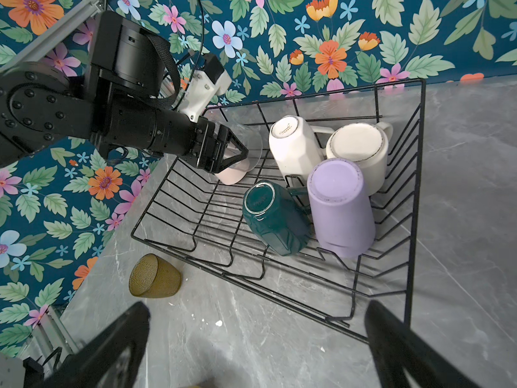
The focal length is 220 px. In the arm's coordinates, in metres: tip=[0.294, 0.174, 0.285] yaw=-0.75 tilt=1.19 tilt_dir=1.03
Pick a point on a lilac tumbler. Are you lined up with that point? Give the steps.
Lilac tumbler: at (344, 224)
Going straight down, the gripper lands at: (345, 357)
Error right in the image ≈ 0.045 m
Error up in the image ≈ 0.112 m
Image right, in the arm's axes = (cos(yaw), sin(yaw)) = (cos(-0.75), sin(-0.75)) = (0.732, -0.682)
Image up, in the arm's axes = (-sin(yaw), cos(yaw)) = (0.682, 0.732)
Move = error right · image right + error up · image up = 0.045 · (0.732, -0.682) + 0.112 · (0.682, 0.732) = (0.109, 0.051) m
New position = tip + move = (0.294, 0.174) + (0.109, 0.051) = (0.403, 0.225) m
Distance to move = √(0.109² + 0.051²) = 0.120 m
Lined up (within 0.02 m)? 0.120 ≥ 0.02, so no
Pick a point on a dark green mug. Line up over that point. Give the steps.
Dark green mug: at (275, 217)
Going straight down, the gripper lands at: (345, 357)
Error right in the image ≈ -0.034 m
Error up in the image ≈ 0.135 m
Image right, in the arm's axes = (cos(yaw), sin(yaw)) = (cos(-0.75), sin(-0.75)) = (0.732, -0.682)
Image up, in the arm's axes = (-sin(yaw), cos(yaw)) = (0.682, 0.732)
Move = error right · image right + error up · image up = -0.034 · (0.732, -0.682) + 0.135 · (0.682, 0.732) = (0.067, 0.122) m
New position = tip + move = (0.294, 0.174) + (0.067, 0.122) = (0.361, 0.296) m
Distance to move = √(0.067² + 0.122²) = 0.139 m
Lined up already (within 0.02 m)? 0.139 ≥ 0.02, so no
